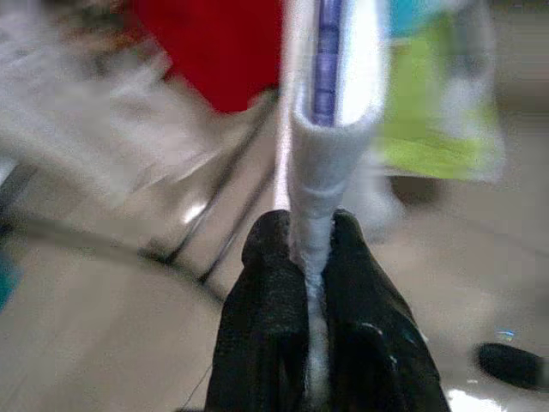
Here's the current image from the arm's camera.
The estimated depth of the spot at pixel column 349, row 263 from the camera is seven centimetres.
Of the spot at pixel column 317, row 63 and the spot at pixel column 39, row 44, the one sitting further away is the spot at pixel column 39, row 44.
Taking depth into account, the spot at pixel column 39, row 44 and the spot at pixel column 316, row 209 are sixty-three centimetres apart.
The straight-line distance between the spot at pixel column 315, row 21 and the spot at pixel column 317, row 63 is one centimetre.
